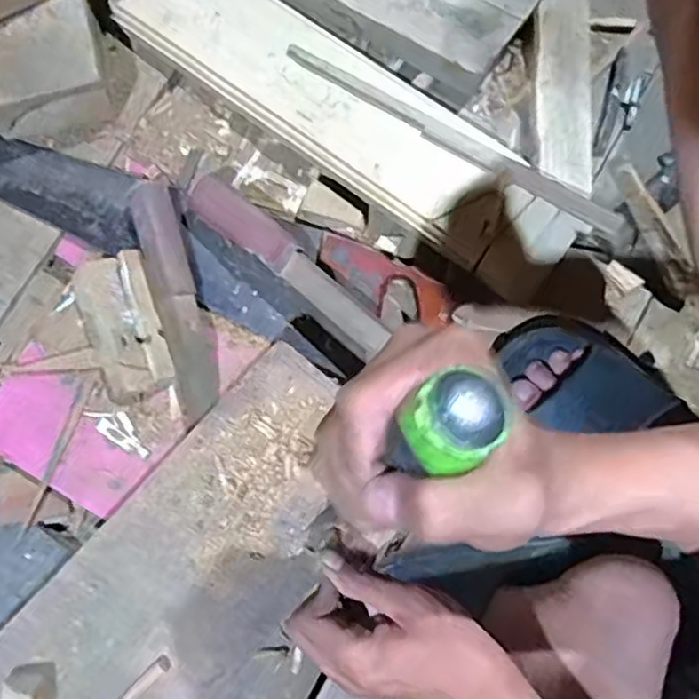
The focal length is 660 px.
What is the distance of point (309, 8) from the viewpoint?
627 mm

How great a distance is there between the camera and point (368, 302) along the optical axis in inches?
22.55

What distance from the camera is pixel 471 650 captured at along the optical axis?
371 mm

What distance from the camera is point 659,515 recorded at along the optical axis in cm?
25.6

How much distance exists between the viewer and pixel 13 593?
0.56 m

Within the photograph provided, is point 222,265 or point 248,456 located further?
point 222,265

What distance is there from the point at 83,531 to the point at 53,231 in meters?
0.27

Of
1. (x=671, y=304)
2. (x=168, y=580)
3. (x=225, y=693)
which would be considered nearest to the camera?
(x=168, y=580)

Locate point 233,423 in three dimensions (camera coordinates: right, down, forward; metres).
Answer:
(-0.087, 0.055, 0.494)

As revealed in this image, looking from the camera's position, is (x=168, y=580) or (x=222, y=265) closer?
(x=168, y=580)

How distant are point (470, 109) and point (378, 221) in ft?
0.49

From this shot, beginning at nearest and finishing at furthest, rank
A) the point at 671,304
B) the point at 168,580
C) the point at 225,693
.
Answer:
the point at 168,580 → the point at 225,693 → the point at 671,304

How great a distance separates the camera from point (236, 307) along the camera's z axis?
0.58 m

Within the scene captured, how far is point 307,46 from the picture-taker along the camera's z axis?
23.28 inches

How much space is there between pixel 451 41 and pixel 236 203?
23.8cm

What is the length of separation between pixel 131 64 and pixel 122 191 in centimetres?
13.5

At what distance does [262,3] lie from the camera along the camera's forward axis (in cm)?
61.2

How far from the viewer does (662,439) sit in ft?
0.87

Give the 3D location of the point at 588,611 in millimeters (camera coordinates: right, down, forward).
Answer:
(154, 168, 431)

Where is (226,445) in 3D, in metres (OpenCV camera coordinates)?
(-0.092, 0.071, 0.492)

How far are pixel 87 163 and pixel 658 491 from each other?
0.55 meters

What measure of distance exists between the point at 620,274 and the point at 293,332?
0.30 m

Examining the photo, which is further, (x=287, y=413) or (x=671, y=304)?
(x=671, y=304)
